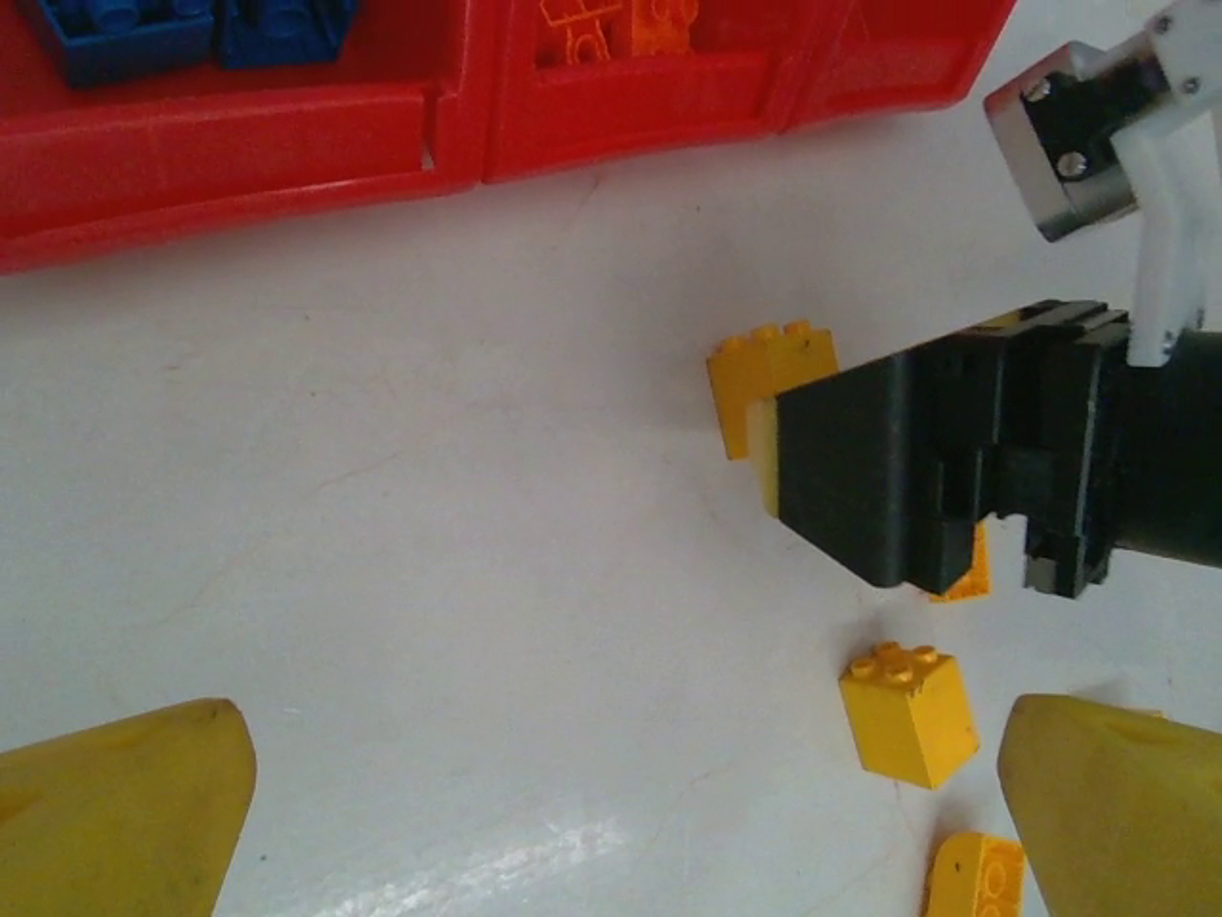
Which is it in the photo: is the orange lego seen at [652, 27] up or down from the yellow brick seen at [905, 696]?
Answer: Up.
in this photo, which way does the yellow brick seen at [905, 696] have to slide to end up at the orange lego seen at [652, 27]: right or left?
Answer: Left.
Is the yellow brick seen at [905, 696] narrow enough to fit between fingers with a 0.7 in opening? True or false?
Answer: False.
